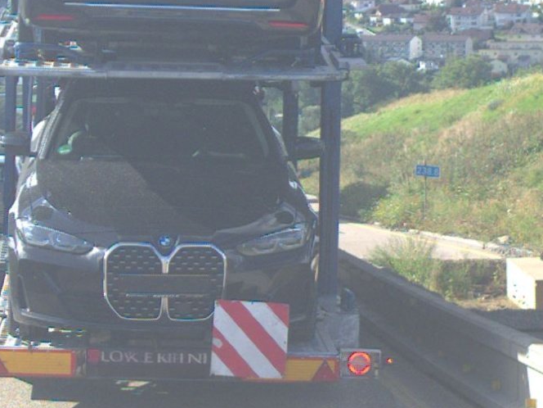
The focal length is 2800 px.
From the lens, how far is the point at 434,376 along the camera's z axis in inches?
771

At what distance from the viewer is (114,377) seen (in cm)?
1579

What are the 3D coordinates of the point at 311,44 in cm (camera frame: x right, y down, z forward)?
(24, -96, 1710)

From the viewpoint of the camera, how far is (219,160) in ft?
53.9

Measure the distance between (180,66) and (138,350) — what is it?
171 cm

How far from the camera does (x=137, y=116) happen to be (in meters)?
16.1

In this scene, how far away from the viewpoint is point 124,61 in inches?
661

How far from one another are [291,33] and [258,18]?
0.68ft

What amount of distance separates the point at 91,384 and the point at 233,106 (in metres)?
2.54

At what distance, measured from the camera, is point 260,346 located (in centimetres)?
1551

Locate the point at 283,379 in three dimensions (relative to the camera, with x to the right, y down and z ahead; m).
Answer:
(0.06, 0.97, 15.64)

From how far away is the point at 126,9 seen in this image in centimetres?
1617

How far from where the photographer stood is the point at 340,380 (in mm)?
15857

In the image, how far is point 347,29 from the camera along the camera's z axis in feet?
55.1

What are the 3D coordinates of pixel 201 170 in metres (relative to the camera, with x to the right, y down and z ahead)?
(-0.41, -0.20, 16.34)
